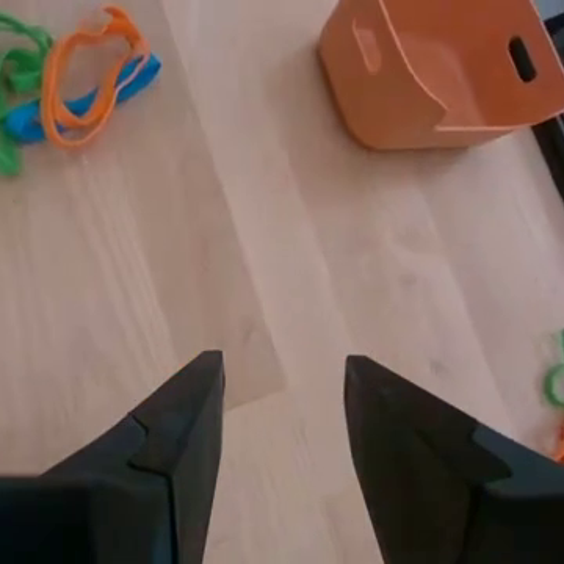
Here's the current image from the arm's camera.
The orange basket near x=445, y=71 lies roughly 33.3 centimeters from the fingertips.
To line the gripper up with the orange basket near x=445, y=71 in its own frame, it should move 13.6 centimeters right and 7.1 centimeters up.
